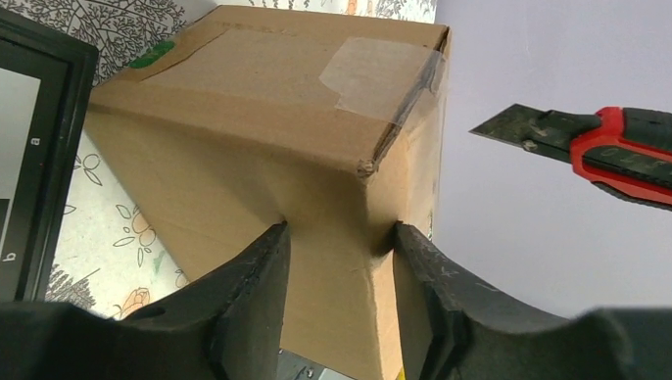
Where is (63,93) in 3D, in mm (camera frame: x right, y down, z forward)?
(-84, -30, 132)

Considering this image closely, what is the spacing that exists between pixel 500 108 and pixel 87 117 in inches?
25.57

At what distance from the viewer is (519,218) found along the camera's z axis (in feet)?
2.46

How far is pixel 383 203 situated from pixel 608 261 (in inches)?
29.53

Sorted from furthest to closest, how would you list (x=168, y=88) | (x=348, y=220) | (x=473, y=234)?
(x=473, y=234) > (x=168, y=88) > (x=348, y=220)

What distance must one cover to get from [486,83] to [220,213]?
24.34 inches

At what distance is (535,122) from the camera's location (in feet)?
0.43

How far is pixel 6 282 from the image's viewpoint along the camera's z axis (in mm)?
130

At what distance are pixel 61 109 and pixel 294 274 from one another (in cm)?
9.9

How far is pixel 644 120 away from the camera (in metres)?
0.12

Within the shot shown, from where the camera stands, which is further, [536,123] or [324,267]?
[324,267]

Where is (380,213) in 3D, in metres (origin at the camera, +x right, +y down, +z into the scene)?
(0.014, 0.007, 0.129)

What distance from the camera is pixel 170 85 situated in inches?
6.09

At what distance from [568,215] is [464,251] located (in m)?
0.20

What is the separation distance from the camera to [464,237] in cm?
81.0

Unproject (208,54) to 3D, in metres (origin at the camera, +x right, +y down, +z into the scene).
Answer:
(-0.051, -0.055, 0.170)

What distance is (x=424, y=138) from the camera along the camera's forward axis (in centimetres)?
15.0

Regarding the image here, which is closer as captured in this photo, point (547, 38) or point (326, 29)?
point (326, 29)

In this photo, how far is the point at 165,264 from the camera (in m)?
0.22

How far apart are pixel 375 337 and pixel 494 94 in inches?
23.45

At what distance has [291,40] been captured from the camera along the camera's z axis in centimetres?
17.0

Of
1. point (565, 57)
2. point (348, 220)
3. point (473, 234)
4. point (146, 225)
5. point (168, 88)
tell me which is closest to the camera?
point (348, 220)

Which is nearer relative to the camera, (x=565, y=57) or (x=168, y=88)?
(x=168, y=88)
